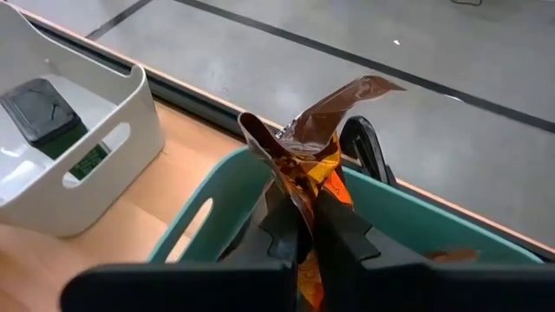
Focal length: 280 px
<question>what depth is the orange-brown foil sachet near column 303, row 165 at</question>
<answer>roughly 92 millimetres</answer>
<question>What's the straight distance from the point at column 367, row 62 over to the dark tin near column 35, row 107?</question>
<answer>roughly 1709 millimetres</answer>
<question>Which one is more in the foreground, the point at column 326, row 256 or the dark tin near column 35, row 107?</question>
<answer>the point at column 326, row 256</answer>
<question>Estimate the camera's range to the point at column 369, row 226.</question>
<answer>roughly 74 millimetres</answer>
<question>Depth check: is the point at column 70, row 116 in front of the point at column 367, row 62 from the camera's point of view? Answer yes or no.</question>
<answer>yes</answer>
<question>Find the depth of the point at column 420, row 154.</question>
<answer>roughly 1341 millimetres</answer>
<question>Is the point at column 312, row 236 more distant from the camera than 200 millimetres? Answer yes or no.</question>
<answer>no</answer>
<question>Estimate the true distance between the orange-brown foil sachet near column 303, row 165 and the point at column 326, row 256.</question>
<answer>roughly 29 millimetres</answer>
